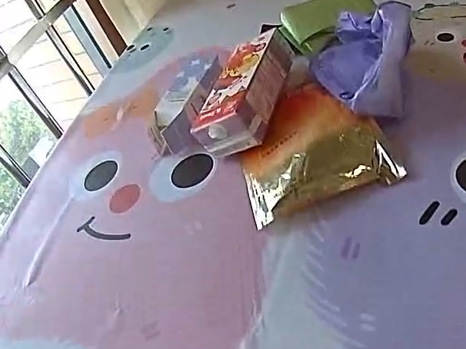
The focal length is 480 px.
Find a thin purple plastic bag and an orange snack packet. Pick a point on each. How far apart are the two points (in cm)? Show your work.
Thin purple plastic bag: pixel (363, 79), depth ~ 36.7 cm
Orange snack packet: pixel (320, 151), depth ~ 35.9 cm
Gap in the image plane ~ 7.4 cm
Depth gap = 36.7 - 35.9 = 0.8 cm
Distance = sqrt(gap in the image plane**2 + depth gap**2) = sqrt(7.4**2 + 0.8**2) = 7.4 cm
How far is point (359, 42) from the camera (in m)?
0.40
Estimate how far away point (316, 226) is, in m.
0.35
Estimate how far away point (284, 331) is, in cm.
30.5
